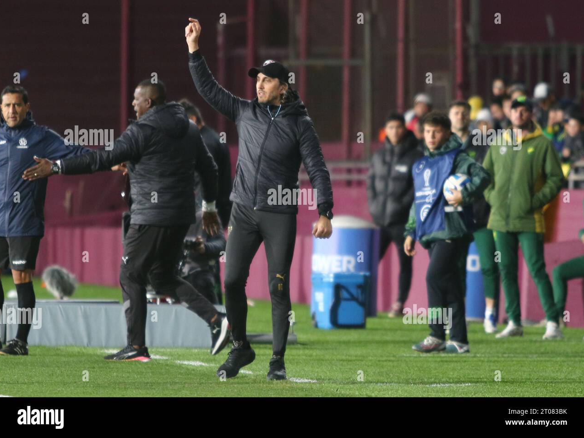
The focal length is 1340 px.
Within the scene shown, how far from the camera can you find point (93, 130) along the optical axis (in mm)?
34813

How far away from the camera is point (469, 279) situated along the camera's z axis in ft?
48.4

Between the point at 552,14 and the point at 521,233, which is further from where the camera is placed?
the point at 552,14

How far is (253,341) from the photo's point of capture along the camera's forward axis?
12.0 meters

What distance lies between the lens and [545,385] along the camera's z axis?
8.94 meters

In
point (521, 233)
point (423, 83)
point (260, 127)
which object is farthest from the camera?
point (423, 83)

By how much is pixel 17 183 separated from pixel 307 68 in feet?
61.1

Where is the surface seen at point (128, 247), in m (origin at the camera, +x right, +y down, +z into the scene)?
(-1.23, 0.21, 10.05)

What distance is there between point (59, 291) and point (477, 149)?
15.3 ft

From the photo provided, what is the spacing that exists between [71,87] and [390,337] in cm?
2472

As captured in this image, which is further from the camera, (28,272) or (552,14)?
(552,14)

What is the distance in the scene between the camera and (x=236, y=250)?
8.88 meters

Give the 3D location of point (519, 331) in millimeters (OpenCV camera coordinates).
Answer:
(2201, 1094, 12968)

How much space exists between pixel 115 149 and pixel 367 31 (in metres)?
13.4

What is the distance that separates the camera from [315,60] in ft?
74.9

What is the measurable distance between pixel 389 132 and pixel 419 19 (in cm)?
1364

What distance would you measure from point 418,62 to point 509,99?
449 inches

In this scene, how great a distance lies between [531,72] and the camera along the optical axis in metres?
24.1

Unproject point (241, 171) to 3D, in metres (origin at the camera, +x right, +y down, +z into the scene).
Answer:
(-0.34, -0.32, 8.96)

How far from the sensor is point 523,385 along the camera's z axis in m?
8.88

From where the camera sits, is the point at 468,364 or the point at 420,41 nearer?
the point at 468,364

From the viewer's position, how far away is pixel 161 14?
3669 centimetres

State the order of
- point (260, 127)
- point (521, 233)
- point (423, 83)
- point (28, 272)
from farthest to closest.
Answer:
point (423, 83), point (521, 233), point (28, 272), point (260, 127)
